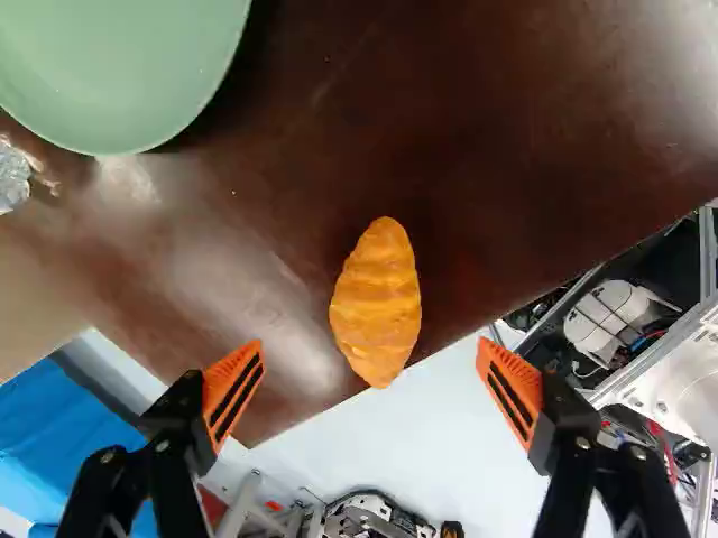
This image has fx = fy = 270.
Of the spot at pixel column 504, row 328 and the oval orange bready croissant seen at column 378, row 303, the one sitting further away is the spot at pixel column 504, row 328.
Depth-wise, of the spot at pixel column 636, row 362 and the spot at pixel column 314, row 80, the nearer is the spot at pixel column 314, row 80.
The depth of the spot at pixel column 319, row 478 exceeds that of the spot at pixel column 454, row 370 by 51 cm.
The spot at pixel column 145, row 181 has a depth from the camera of 21 cm.
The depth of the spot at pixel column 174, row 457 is 10 cm.
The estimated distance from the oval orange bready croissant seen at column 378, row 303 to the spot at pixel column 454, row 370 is 110 cm.
